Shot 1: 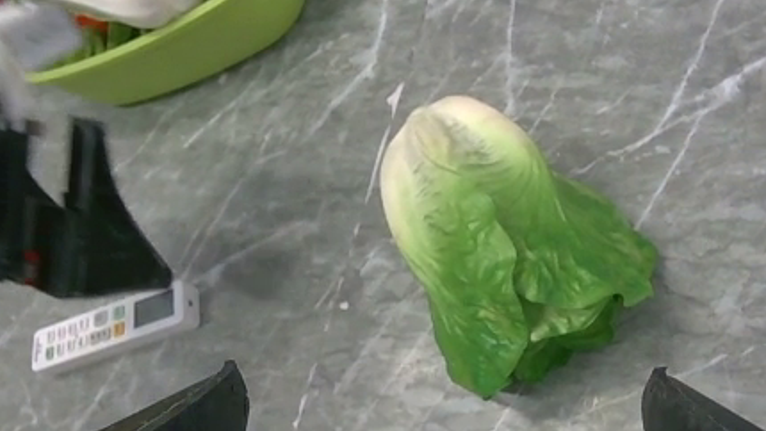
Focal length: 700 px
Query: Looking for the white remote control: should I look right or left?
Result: Left
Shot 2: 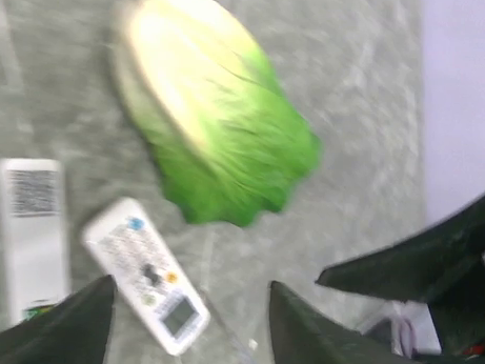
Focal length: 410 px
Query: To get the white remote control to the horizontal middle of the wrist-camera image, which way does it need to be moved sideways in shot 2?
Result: Right
